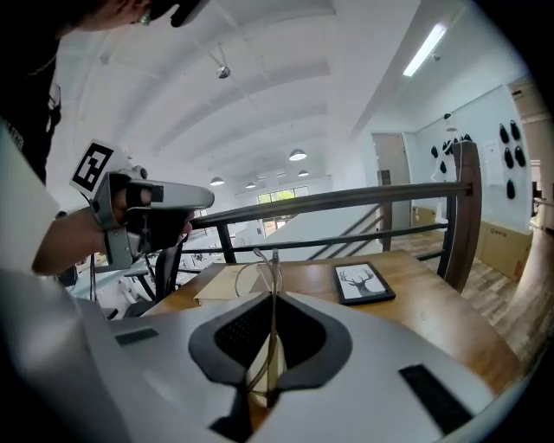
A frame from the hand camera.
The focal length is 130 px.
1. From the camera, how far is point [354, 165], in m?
Approx. 2.87m
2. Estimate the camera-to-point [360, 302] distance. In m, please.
Approx. 0.28m
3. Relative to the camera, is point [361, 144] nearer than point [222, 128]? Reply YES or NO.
YES
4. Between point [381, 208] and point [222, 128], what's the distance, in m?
Approx. 4.33m
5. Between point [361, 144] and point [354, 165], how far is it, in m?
Approx. 0.61m
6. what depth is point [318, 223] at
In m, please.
Approx. 2.03m
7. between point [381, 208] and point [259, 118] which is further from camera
Point [259, 118]
